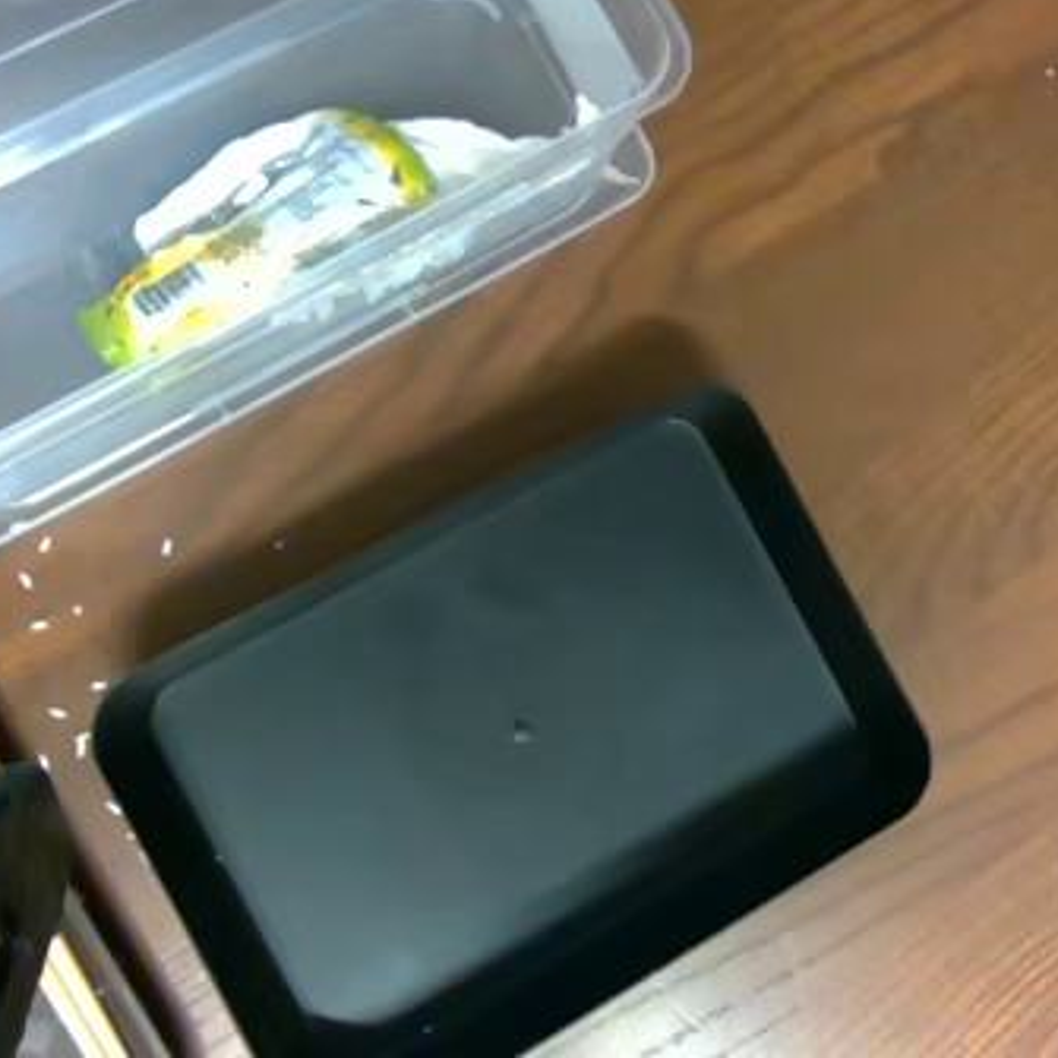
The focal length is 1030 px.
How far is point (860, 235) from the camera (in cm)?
44.7
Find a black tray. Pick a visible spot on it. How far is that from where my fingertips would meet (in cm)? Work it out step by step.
Where the fingertips would meet: pixel (553, 861), depth ≈ 9.5 cm
Black tray: pixel (497, 759), depth ≈ 40.6 cm
Ahead = object depth − fingertip depth = 40.6 − 9.5 = 31.1 cm
Right of the fingertips ≈ -2.3 cm
Down from the fingertips ≈ 7.4 cm
Total distance = √(ahead² + right² + down²) = √(31.1² + (-2.3)² + 7.4²) = 32.1 cm
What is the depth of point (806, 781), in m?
0.420
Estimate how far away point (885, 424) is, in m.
0.442
